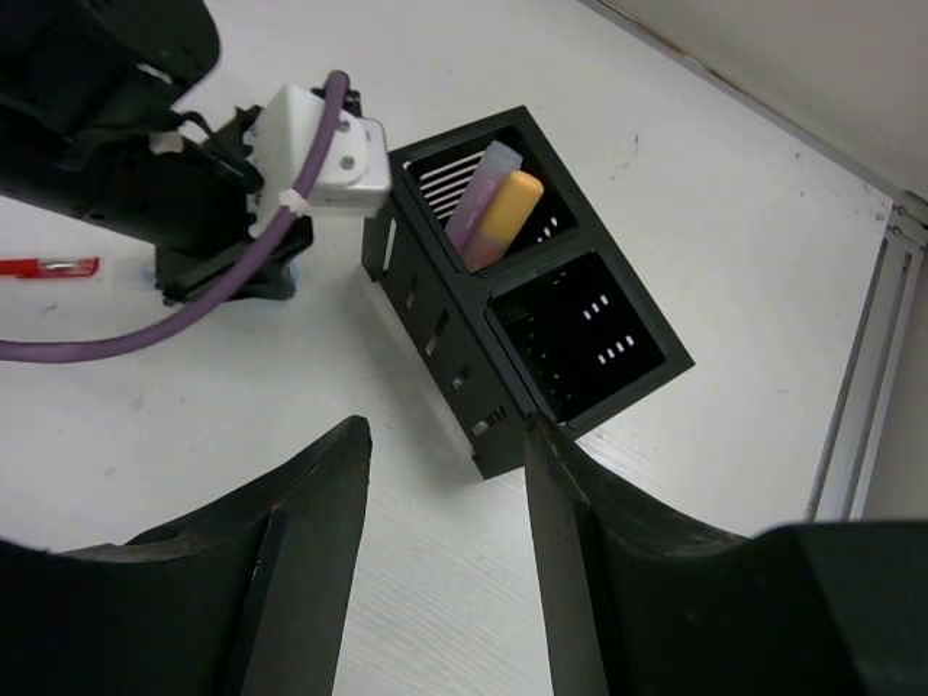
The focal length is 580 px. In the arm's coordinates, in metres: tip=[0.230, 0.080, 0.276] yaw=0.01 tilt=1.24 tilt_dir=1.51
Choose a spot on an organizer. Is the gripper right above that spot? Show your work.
Organizer: at (556, 332)
Spot straight below the gripper: (383, 514)
Gap right in the image: about 0.115 m
Gap up in the image: about 0.123 m
Image right, in the arm's axes = (cos(yaw), sin(yaw)) = (cos(0.01), sin(0.01)) = (1.000, 0.010)
Image up, in the arm's axes = (-sin(yaw), cos(yaw)) = (-0.010, 1.000)
Move = gap right * image right + gap up * image up = 0.115 * (1.000, 0.010) + 0.123 * (-0.010, 1.000) = (0.114, 0.124) m
Goal = tip + move = (0.230, 0.080) + (0.114, 0.124) = (0.344, 0.204) m
Distance to move = sqrt(0.114^2 + 0.124^2) = 0.168 m
Lined up (within 0.02 m)? 0.168 >= 0.02, so no
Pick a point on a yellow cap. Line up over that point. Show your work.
Yellow cap: at (516, 199)
Spot straight below the gripper: (383, 514)
Gap right in the image: about 0.065 m
Gap up in the image: about 0.171 m
Image right, in the arm's axes = (cos(yaw), sin(yaw)) = (cos(0.01), sin(0.01)) = (1.000, 0.010)
Image up, in the arm's axes = (-sin(yaw), cos(yaw)) = (-0.010, 1.000)
Move = gap right * image right + gap up * image up = 0.065 * (1.000, 0.010) + 0.171 * (-0.010, 1.000) = (0.063, 0.172) m
Goal = tip + move = (0.230, 0.080) + (0.063, 0.172) = (0.293, 0.252) m
Distance to move = sqrt(0.063^2 + 0.172^2) = 0.183 m
Lined up before moving (within 0.02 m)? 0.183 >= 0.02, so no
